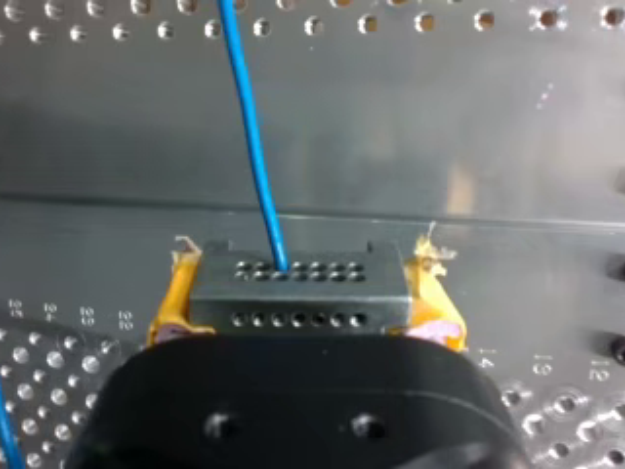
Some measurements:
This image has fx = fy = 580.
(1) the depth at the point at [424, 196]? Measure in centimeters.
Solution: The point at [424, 196] sits about 22.3 cm away.
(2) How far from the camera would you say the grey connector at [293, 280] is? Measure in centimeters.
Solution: Somewhere near 11.5 cm.
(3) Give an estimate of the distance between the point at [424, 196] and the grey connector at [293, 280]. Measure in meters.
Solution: 0.120 m
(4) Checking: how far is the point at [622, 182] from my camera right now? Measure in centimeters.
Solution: Depth: 20.6 cm.
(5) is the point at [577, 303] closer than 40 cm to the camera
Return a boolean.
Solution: true
